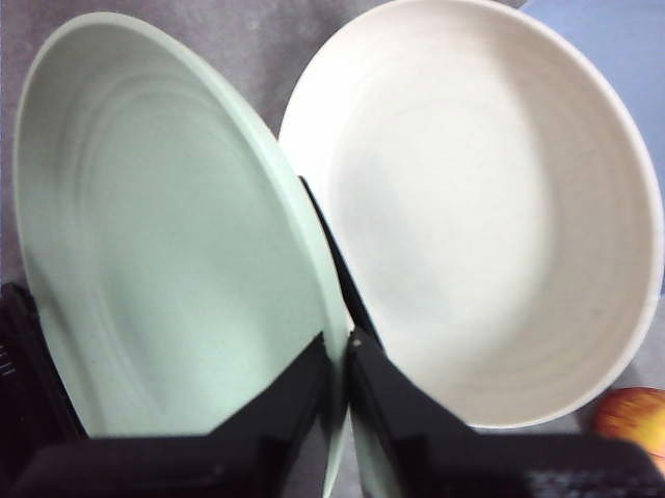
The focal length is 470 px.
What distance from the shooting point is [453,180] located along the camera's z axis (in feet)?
0.780

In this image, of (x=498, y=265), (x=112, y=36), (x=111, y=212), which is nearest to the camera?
(x=112, y=36)

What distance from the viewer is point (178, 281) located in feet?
0.602

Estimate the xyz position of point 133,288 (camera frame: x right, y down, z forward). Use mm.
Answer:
(-90, 17, 207)

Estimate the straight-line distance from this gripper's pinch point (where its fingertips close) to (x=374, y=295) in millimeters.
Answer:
168

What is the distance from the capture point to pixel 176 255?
180 mm

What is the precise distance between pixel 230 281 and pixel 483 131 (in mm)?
135

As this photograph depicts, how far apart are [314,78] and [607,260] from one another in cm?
16.9

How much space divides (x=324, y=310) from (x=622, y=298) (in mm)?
134

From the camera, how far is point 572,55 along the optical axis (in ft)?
0.553

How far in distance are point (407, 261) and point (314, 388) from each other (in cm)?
18.3

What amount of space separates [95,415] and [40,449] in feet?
0.121

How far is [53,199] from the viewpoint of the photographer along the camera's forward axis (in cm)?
21.5

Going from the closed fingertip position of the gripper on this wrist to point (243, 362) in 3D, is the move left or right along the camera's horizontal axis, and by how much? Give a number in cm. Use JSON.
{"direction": "left", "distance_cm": 3.6}

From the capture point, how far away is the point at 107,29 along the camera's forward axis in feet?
0.451

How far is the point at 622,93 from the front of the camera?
0.290 m

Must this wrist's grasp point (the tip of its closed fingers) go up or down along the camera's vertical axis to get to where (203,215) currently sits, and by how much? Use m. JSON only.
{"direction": "up", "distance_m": 0.041}

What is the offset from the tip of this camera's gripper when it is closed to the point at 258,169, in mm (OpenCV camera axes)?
(-24, -52, 10)

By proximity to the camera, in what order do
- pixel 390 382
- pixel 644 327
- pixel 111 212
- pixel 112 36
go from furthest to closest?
pixel 111 212, pixel 644 327, pixel 112 36, pixel 390 382

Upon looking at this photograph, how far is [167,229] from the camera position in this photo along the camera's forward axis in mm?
178

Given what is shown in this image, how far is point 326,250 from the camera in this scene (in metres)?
0.115

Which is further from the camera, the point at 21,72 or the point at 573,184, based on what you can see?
the point at 21,72

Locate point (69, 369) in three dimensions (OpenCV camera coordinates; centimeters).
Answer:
(-13.5, 6.0, 23.6)

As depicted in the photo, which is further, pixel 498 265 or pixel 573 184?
pixel 498 265

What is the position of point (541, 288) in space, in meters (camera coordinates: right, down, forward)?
(0.092, 0.018, 0.216)

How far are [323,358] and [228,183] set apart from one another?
2.65 inches
